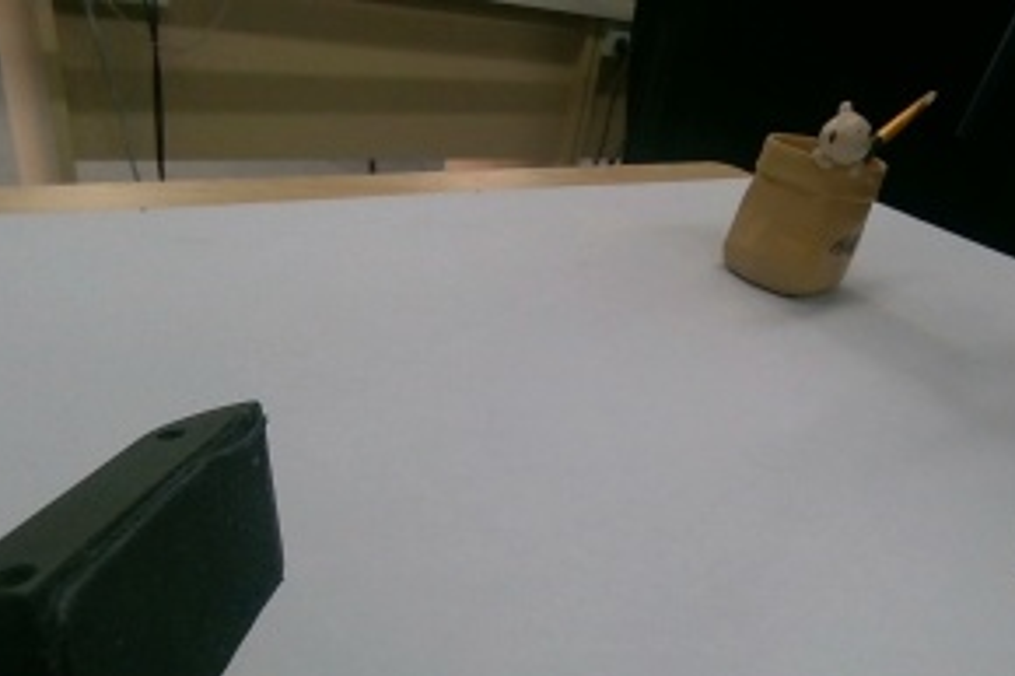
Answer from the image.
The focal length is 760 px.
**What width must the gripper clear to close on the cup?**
2.8 inches

